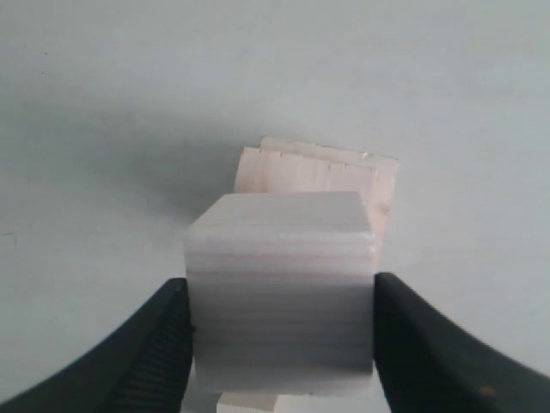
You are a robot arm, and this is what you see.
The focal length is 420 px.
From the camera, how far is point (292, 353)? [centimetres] Roughly 11.4cm.
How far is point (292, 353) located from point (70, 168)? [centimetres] Approximately 30.0cm.
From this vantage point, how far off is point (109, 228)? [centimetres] It's 34.6cm away.
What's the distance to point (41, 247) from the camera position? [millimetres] Roughly 357mm.
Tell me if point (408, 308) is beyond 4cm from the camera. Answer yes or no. Yes.
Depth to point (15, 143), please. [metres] Depth: 0.360m.
